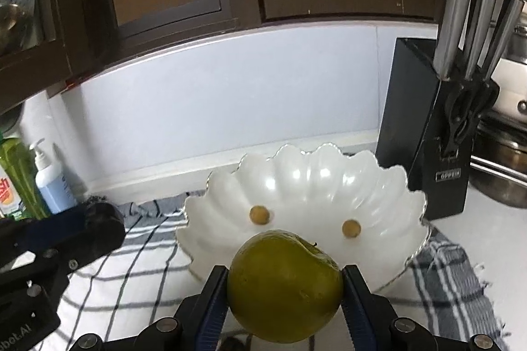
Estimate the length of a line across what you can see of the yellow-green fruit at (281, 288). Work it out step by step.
Physical span ≈ 4.7 cm
Edge pixels: (233, 259), (331, 318)
Span in pixels = √((331 - 233)² + (318 - 259)²) = 114 px
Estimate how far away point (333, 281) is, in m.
0.11
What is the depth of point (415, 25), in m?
0.40
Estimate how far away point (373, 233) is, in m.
0.33
